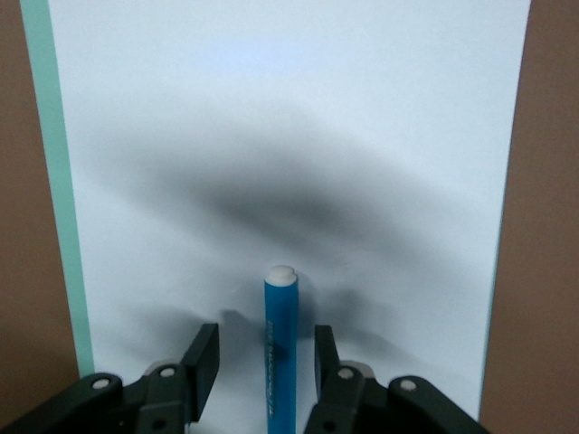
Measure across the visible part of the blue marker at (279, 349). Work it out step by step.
Actual span ≈ 1.5 cm
Edge pixels: (265, 349), (296, 349)
Apparent span = 296 − 265 = 31 px
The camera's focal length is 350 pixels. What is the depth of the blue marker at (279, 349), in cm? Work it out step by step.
Depth = focal length × actual span ÷ apparent span = 350 × 1.5 ÷ 31 = 16.9 cm
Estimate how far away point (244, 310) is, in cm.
18.2
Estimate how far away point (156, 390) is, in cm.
10.8
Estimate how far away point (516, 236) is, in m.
0.17
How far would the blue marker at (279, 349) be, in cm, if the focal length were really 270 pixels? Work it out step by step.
Depth = focal length × actual span ÷ apparent span = 270 × 1.5 ÷ 31 = 13.1 cm
